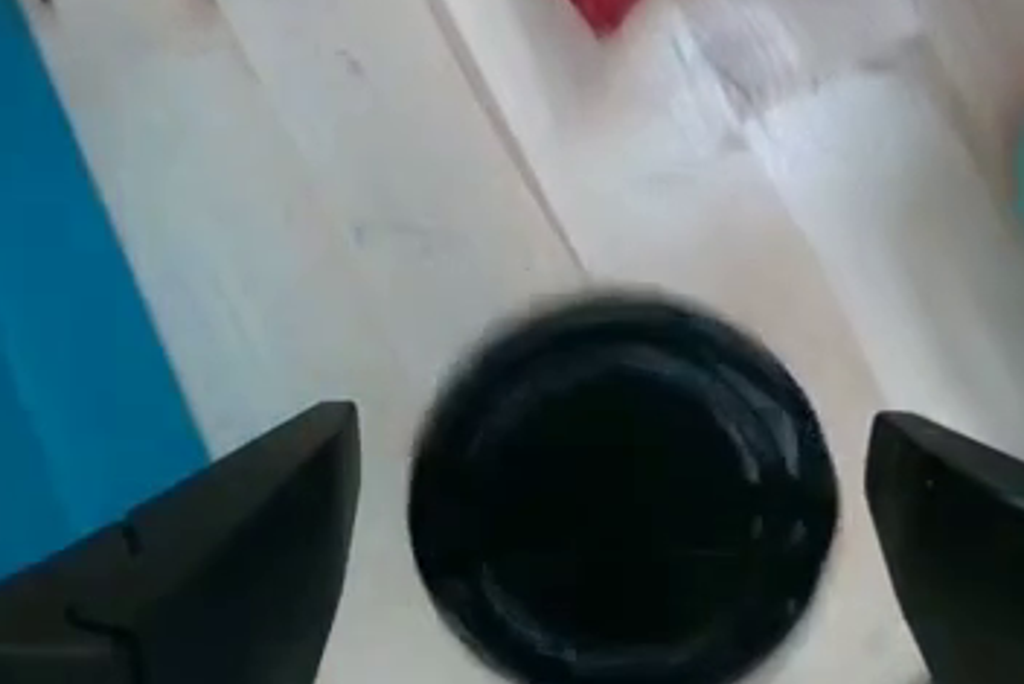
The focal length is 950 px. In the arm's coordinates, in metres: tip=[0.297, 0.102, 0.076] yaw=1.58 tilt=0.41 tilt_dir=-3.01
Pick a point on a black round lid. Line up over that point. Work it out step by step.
Black round lid: at (624, 502)
Spot straight below the gripper: (621, 446)
Gap right in the image ≈ 0.000 m
Gap up in the image ≈ -0.004 m
Image right, in the arm's axes = (cos(yaw), sin(yaw)) = (cos(1.58), sin(1.58)) = (-0.009, 1.000)
Image up, in the arm's axes = (-sin(yaw), cos(yaw)) = (-1.000, -0.009)
Move = gap right × image right + gap up × image up = 0.000 × (-0.009, 1.000) + (-0.004) × (-1.000, -0.009) = (0.004, 0.000) m
Target = tip + move = (0.297, 0.102) + (0.004, 0.000) = (0.301, 0.102) m
Distance to move = √(0.004² + 0.000²) = 0.004 m
Lined up before the move (within 0.02 m)? 0.004 < 0.02, so yes
